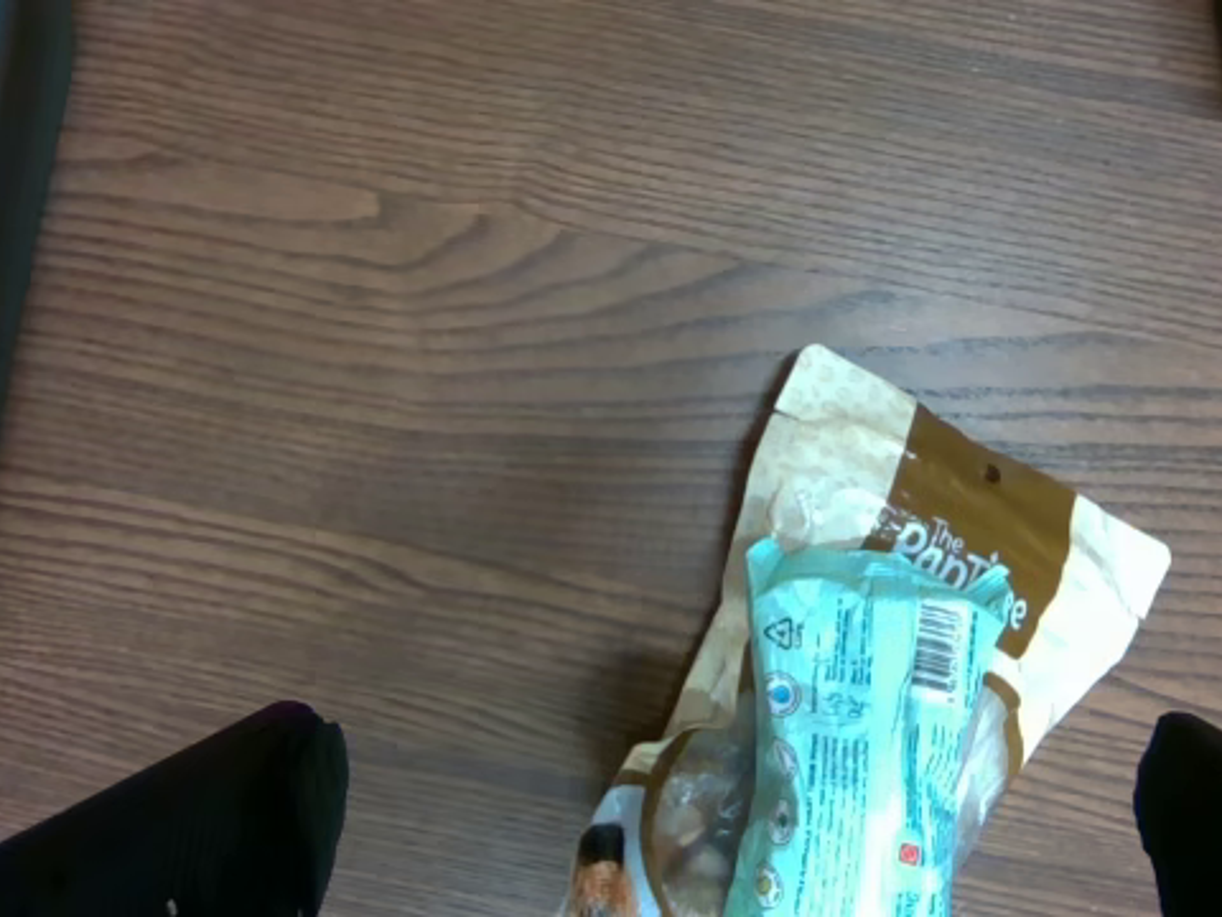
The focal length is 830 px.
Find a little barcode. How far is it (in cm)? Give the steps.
Pixel: (940, 635)
Edges: (933, 698), (945, 604)
Apparent span = √((945 − 933)² + (698 − 604)²) = 95 px
True span ≈ 2.7 cm
Distance from the camera = focal length × true span ÷ apparent span = 830 × 2.7 ÷ 95 = 23.6 cm
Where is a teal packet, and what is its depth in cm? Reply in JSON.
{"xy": [871, 638], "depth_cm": 24.3}
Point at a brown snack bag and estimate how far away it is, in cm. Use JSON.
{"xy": [871, 480], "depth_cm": 26.2}
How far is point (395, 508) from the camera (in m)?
0.297
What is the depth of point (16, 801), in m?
0.299
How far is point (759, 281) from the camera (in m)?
0.296
